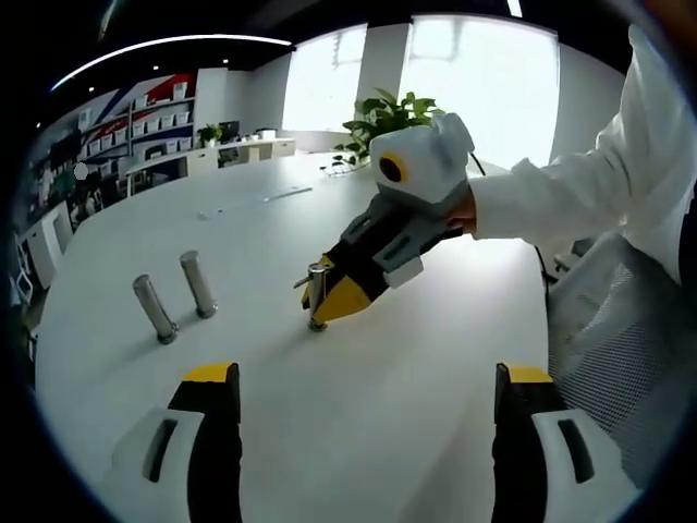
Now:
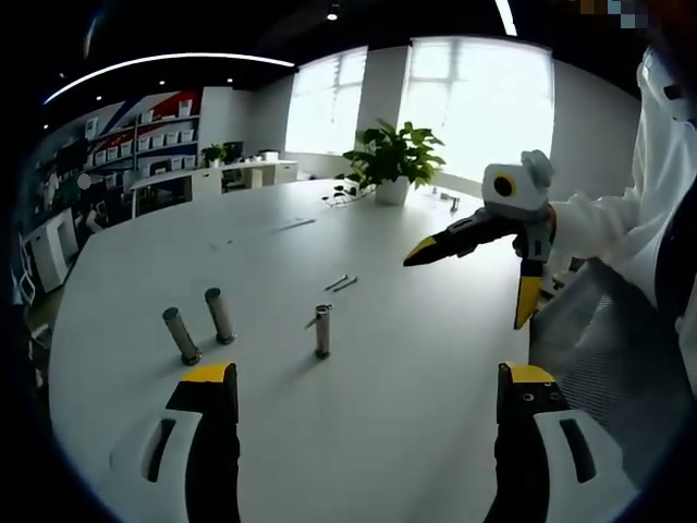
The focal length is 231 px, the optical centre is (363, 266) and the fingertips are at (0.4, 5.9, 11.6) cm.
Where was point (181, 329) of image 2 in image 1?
[153, 300]
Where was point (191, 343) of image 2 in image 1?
[166, 317]
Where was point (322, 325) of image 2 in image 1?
[316, 288]
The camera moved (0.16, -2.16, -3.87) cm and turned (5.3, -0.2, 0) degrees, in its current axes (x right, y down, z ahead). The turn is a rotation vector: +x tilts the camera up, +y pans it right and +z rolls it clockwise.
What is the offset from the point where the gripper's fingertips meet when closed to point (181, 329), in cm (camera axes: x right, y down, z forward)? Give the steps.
Match in image 1: (153, 300)
Lens distortion: too large to triangulate
Depth ≈ 17.0 cm
Right of the camera ≈ -18.0 cm
Down from the camera ≈ 6.2 cm
Offset = (right, down, depth) − fingertips = (-18.0, 6.2, 17.0) − (0.4, 5.9, 11.6) = (-18.4, 0.3, 5.4) cm
Would closing now pinch that exact spot? no
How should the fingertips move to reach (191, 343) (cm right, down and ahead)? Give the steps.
Match in image 1: (166, 317)
Lens distortion: too large to triangulate
Depth ≈ 18.6 cm
Right of the camera ≈ -18.3 cm
Down from the camera ≈ 8.2 cm
Offset = (right, down, depth) − fingertips = (-18.3, 8.2, 18.6) − (0.4, 5.9, 11.6) = (-18.7, 2.3, 7.0) cm
Would closing now pinch that exact spot? no
